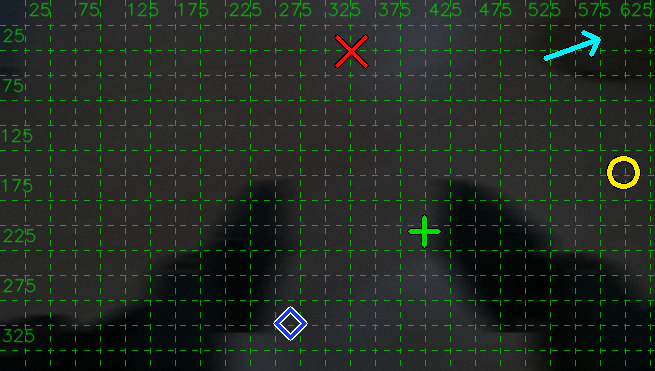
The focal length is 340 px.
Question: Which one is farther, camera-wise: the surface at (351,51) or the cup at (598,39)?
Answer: The surface at (351,51)

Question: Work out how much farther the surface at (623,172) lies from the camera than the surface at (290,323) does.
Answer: 2.8 centimetres

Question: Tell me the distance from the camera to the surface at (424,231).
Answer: 15.6 centimetres

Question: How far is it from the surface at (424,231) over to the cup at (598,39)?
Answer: 15.1 centimetres

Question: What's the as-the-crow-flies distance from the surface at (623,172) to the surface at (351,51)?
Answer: 17.2 centimetres

